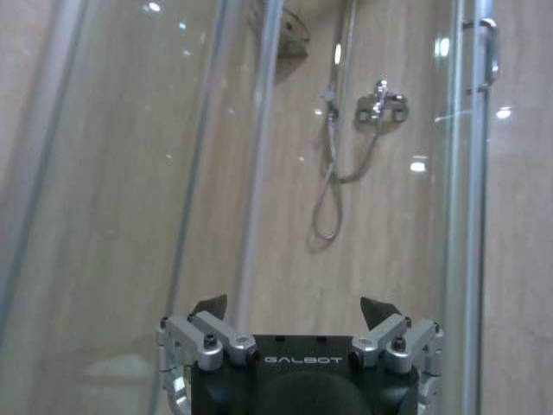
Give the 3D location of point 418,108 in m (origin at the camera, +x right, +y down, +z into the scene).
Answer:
(0.581, -0.326, 1.182)

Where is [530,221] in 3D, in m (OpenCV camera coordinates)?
(0.870, 0.027, 0.976)

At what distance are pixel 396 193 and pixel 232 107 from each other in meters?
0.885

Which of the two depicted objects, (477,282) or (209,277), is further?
(477,282)

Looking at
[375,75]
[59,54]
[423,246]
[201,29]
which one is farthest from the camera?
[375,75]

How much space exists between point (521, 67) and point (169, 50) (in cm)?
127.4

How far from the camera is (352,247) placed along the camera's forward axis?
115.2cm

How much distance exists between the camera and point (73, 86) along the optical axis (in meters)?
0.587

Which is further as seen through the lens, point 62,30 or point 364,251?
point 364,251

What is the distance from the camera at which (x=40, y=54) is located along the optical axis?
567 mm

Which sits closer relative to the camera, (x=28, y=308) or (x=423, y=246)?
(x=28, y=308)

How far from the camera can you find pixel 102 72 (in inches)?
22.33

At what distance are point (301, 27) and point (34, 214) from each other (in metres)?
1.215

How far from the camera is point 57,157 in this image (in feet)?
1.827

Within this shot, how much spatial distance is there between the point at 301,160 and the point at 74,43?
2.892ft

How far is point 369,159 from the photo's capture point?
1.209 m

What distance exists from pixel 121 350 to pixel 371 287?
2.948ft

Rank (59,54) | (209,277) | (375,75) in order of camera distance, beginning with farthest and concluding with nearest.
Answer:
(375,75), (59,54), (209,277)

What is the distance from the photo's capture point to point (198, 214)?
0.434 metres

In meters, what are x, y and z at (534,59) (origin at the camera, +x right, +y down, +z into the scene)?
(0.966, -0.435, 1.068)

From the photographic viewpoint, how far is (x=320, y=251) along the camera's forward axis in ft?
3.891

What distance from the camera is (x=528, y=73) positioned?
3.493 ft

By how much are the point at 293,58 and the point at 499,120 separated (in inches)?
35.35
